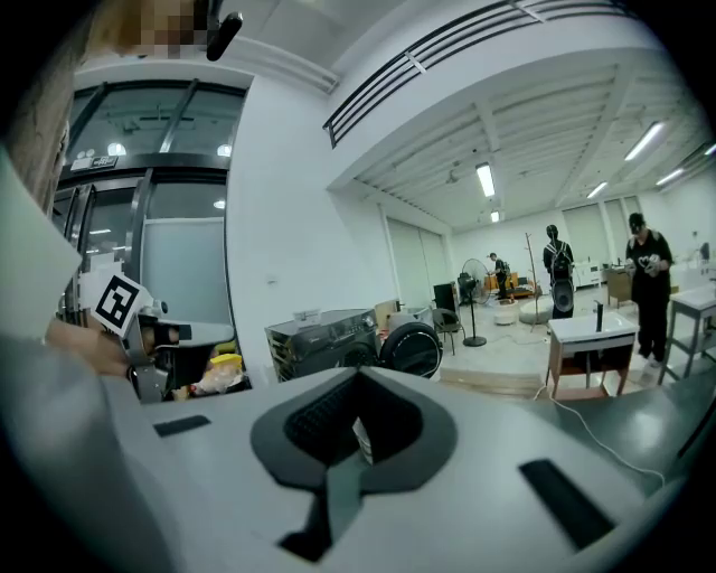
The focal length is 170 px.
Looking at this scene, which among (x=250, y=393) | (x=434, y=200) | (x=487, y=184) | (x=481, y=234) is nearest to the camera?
(x=250, y=393)

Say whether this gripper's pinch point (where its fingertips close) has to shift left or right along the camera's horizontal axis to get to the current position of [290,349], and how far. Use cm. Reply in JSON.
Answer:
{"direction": "left", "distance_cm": 29.5}

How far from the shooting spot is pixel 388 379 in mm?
83

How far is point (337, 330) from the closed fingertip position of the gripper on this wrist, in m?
0.775

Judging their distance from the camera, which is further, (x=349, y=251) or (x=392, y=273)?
(x=392, y=273)

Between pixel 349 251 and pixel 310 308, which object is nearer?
pixel 310 308

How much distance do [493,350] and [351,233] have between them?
105.79 inches

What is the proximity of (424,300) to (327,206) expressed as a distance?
115.50 inches

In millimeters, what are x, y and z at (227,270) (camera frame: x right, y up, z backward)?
(-1234, 120, -1375)

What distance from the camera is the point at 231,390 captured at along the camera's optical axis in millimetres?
834

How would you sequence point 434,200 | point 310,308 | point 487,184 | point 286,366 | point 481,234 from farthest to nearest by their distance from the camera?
1. point 481,234
2. point 434,200
3. point 487,184
4. point 310,308
5. point 286,366

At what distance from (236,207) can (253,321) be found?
1058mm

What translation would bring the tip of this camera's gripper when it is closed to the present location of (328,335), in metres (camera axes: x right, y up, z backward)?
(-0.137, -0.207, -0.705)

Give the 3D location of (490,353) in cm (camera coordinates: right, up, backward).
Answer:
(192.1, -101.3, -195.7)

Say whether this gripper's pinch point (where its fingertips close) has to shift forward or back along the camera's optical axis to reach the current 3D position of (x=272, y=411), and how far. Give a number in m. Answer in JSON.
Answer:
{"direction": "back", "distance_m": 0.055}

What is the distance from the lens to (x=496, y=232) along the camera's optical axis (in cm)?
411.8

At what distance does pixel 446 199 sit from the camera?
330.0cm

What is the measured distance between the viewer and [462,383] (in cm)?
146.9

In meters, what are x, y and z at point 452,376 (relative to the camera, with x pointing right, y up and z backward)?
(1.102, -1.085, -1.654)

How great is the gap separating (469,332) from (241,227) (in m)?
3.842

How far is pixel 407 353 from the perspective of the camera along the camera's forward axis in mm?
1020

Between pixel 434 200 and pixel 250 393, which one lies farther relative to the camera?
pixel 434 200

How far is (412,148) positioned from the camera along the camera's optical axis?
1737 millimetres

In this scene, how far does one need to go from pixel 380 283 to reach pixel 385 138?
1870 millimetres

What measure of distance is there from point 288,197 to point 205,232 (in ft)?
3.125

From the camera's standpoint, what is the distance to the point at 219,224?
1.439m

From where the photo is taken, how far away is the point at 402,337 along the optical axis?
1.033 meters
